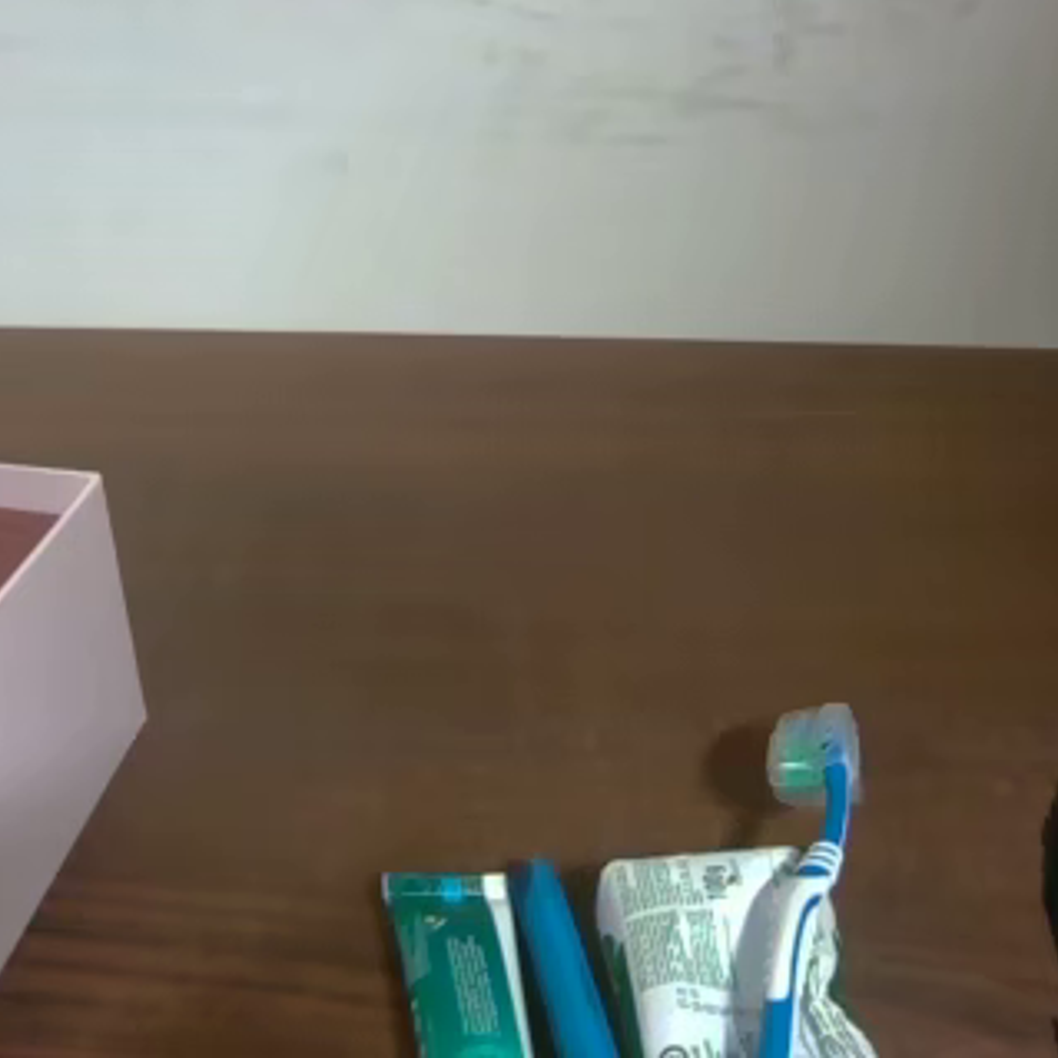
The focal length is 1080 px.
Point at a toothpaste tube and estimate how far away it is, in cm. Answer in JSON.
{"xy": [449, 910], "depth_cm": 27.6}
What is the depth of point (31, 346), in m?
0.616
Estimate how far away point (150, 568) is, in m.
0.426
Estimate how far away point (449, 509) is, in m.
0.465
